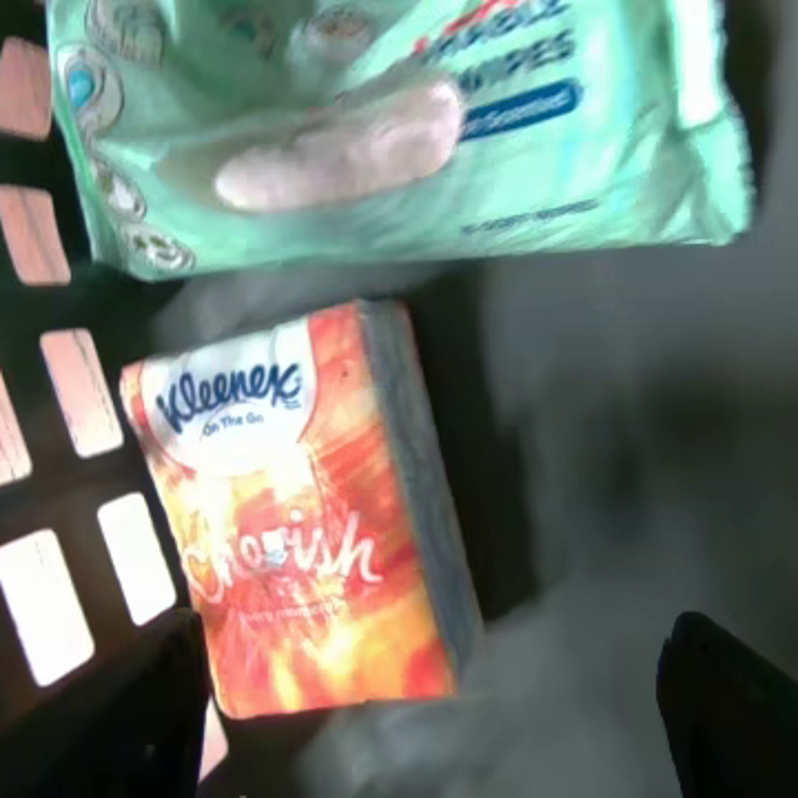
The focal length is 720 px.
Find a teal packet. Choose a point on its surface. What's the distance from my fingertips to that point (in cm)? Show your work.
Where the fingertips would meet: at (422, 656), depth ≈ 9.5 cm
Teal packet: at (302, 131), depth ≈ 11.3 cm
Ahead = object depth - fingertip depth = 11.3 - 9.5 = 1.8 cm
Right of the fingertips ≈ -1.9 cm
Down from the fingertips ≈ -7.6 cm
Distance = sqrt(ahead^2 + right^2 + down^2) = sqrt(1.8^2 + (-1.9)^2 + (-7.6)^2) = 8.0 cm
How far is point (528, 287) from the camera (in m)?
0.142
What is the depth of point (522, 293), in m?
0.143
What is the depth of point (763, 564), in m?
0.139
